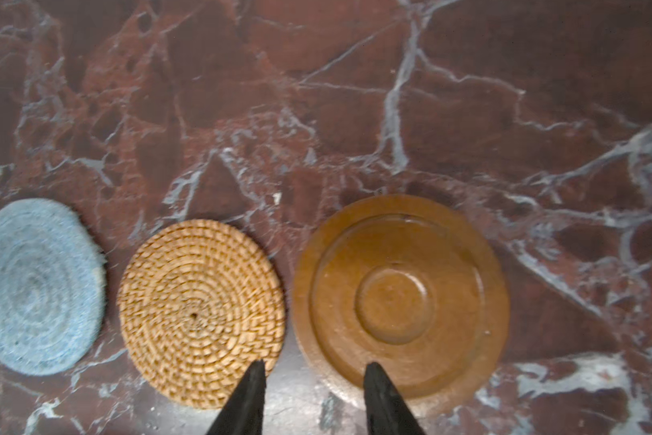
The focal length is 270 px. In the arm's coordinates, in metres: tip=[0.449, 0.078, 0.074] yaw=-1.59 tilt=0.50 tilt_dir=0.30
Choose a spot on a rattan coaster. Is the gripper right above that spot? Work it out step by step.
Rattan coaster: at (199, 294)
Where the gripper would land: (325, 319)
Error right in the picture ≈ -0.076 m
Error up in the picture ≈ 0.010 m
Picture right, in the arm's axes = (cos(yaw), sin(yaw)) = (cos(-1.59), sin(-1.59)) = (-0.019, -1.000)
Picture up, in the arm's axes = (-sin(yaw), cos(yaw)) = (1.000, -0.019)
Move = error right * picture right + error up * picture up = -0.076 * (-0.019, -1.000) + 0.010 * (1.000, -0.019) = (0.011, 0.076) m
New position = tip + move = (0.449, 0.078) + (0.011, 0.076) = (0.460, 0.154) m
Length of the move = sqrt(0.011^2 + 0.076^2) = 0.077 m
Lined up (within 0.02 m)? 0.077 >= 0.02, so no
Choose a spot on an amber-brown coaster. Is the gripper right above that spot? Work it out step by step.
Amber-brown coaster: at (400, 294)
Where the gripper would land: (325, 319)
Error right in the picture ≈ 0.039 m
Error up in the picture ≈ 0.014 m
Picture right, in the arm's axes = (cos(yaw), sin(yaw)) = (cos(-1.59), sin(-1.59)) = (-0.019, -1.000)
Picture up, in the arm's axes = (-sin(yaw), cos(yaw)) = (1.000, -0.019)
Move = error right * picture right + error up * picture up = 0.039 * (-0.019, -1.000) + 0.014 * (1.000, -0.019) = (0.013, -0.039) m
New position = tip + move = (0.449, 0.078) + (0.013, -0.039) = (0.462, 0.039) m
Length of the move = sqrt(0.013^2 + (-0.039)^2) = 0.041 m
Lined up (within 0.02 m)? 0.041 >= 0.02, so no
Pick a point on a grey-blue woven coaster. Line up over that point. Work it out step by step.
Grey-blue woven coaster: at (36, 261)
Where the gripper would land: (325, 319)
Error right in the picture ≈ -0.191 m
Error up in the picture ≈ 0.026 m
Picture right, in the arm's axes = (cos(yaw), sin(yaw)) = (cos(-1.59), sin(-1.59)) = (-0.019, -1.000)
Picture up, in the arm's axes = (-sin(yaw), cos(yaw)) = (1.000, -0.019)
Move = error right * picture right + error up * picture up = -0.191 * (-0.019, -1.000) + 0.026 * (1.000, -0.019) = (0.030, 0.191) m
New position = tip + move = (0.449, 0.078) + (0.030, 0.191) = (0.479, 0.269) m
Length of the move = sqrt(0.030^2 + 0.191^2) = 0.193 m
Lined up before the move (within 0.02 m)? 0.193 >= 0.02, so no
